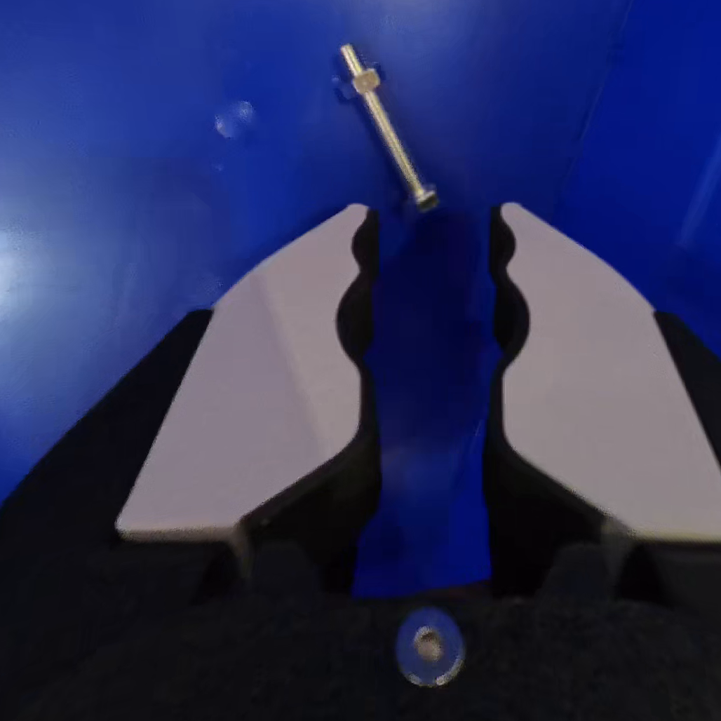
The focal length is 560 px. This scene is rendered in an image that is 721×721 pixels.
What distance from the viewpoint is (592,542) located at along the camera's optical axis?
0.217 ft

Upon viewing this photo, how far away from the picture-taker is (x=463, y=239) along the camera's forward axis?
158mm

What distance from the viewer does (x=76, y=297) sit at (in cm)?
14.9

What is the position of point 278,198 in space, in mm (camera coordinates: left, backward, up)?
(20, -144, 43)

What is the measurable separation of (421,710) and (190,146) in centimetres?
12.5

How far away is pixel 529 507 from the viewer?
7.3cm

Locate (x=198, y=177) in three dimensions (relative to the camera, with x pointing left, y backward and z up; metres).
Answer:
(0.039, -0.139, 0.046)

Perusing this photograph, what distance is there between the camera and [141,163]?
0.136 m

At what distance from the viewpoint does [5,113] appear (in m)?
0.127

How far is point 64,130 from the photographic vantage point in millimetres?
130

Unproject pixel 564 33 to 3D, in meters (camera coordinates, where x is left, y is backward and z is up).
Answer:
(-0.055, -0.132, 0.088)

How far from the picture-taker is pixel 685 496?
0.065m

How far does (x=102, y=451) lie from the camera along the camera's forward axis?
0.079 metres
